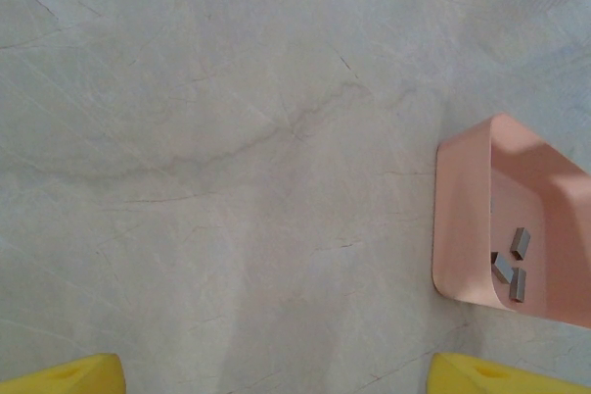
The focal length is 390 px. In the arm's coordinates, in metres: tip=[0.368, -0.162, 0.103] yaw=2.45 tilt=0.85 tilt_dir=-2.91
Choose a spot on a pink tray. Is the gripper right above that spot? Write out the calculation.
Pink tray: at (505, 180)
Going straight down, the gripper lands at: (162, 345)
Offset right in the picture ≈ 0.289 m
Offset up in the picture ≈ 0.118 m
Picture right, in the arm's axes = (cos(yaw), sin(yaw)) = (cos(2.45), sin(2.45)) = (-0.770, 0.638)
Picture up, in the arm's axes = (-sin(yaw), cos(yaw)) = (-0.638, -0.770)
Move = offset right × picture right + offset up × picture up = 0.289 × (-0.770, 0.638) + 0.118 × (-0.638, -0.770) = (-0.298, 0.094) m
Target = tip + move = (0.368, -0.162) + (-0.298, 0.094) = (0.070, -0.068) m
Length of the move = √((-0.298)² + 0.094²) = 0.312 m
Lined up (within 0.02 m)? 0.312 ≥ 0.02, so no
